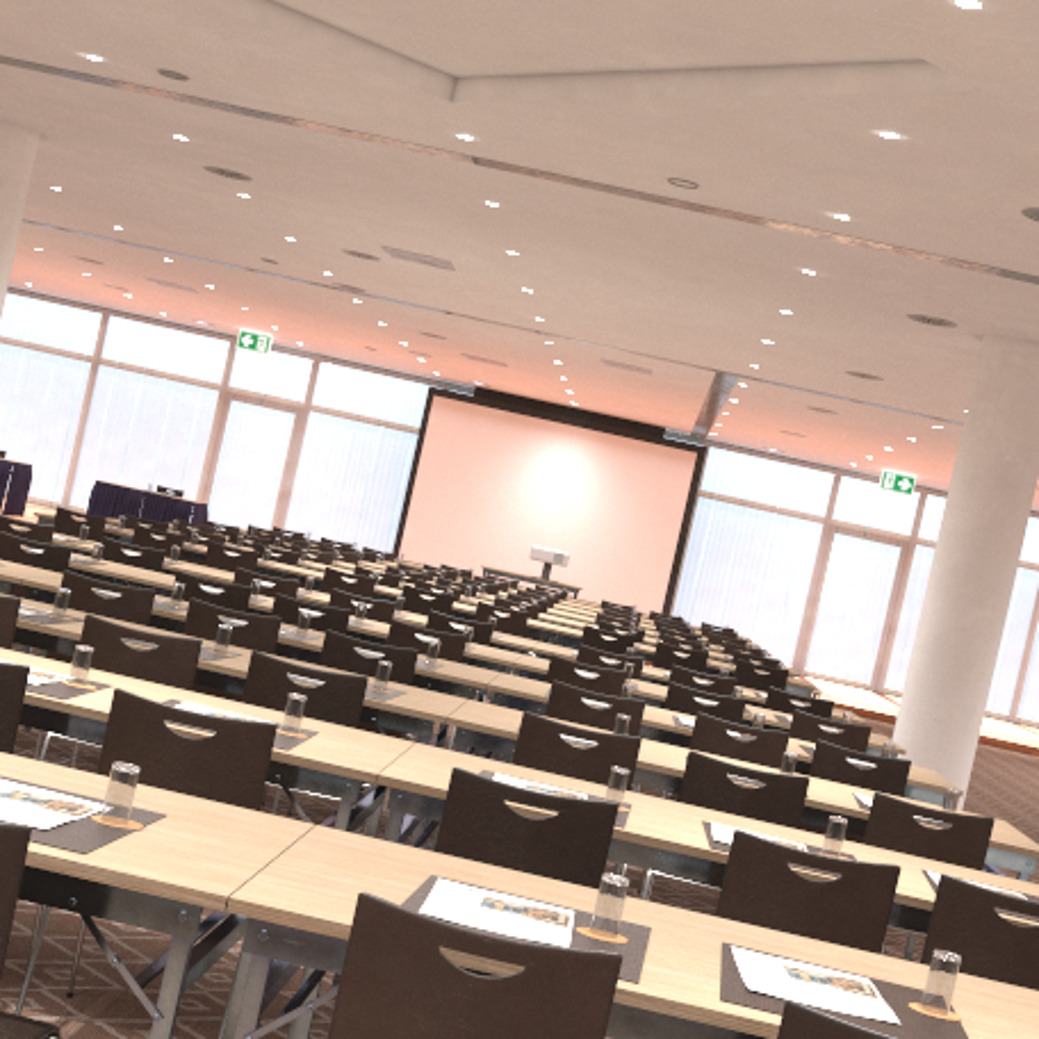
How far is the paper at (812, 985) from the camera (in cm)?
385.2
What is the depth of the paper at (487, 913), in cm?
388.1
